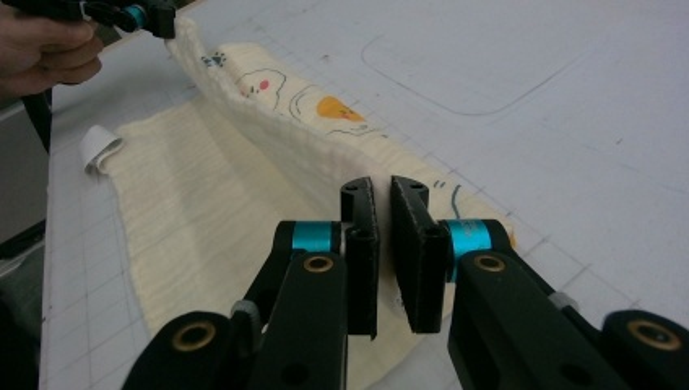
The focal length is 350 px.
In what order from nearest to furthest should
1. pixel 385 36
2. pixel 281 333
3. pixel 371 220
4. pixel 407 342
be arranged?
pixel 281 333, pixel 371 220, pixel 407 342, pixel 385 36

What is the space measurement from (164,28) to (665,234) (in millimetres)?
331

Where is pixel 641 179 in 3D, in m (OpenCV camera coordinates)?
(0.140, -0.007, 0.165)

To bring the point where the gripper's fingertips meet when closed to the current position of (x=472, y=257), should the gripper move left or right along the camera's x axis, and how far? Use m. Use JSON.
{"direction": "right", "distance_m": 0.017}

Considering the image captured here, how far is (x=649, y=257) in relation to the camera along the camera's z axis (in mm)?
143

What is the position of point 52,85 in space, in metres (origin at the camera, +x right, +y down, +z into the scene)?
(-0.269, -0.101, 0.323)

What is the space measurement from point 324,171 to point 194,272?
0.324ft

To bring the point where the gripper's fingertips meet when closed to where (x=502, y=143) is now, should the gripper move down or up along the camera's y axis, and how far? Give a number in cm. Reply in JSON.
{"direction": "up", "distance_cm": 3.5}

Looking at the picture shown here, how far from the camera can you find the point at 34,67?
301 mm

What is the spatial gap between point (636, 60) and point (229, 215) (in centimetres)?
26.6

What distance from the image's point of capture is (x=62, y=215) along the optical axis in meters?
0.265

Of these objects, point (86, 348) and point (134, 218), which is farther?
point (134, 218)

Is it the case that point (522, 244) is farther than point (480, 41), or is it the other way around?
point (480, 41)

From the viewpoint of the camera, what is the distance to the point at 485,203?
177 millimetres

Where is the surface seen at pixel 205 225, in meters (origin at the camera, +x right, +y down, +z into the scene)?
(-0.086, 0.019, 0.220)

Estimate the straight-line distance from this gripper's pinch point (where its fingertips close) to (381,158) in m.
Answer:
0.103

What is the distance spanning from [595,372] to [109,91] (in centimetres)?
47.1

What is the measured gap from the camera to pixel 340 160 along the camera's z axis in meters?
0.157

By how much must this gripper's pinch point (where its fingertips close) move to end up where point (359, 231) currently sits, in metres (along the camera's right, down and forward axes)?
(-0.005, 0.002, -0.033)

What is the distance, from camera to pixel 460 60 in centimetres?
25.8

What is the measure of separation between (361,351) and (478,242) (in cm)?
9.2

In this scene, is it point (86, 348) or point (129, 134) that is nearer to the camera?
point (86, 348)

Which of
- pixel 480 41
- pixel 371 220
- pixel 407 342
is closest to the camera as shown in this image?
pixel 371 220

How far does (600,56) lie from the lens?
224 mm

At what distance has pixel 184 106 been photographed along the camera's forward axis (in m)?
0.322

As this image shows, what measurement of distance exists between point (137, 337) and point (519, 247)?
0.636 feet

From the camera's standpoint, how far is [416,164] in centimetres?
20.2
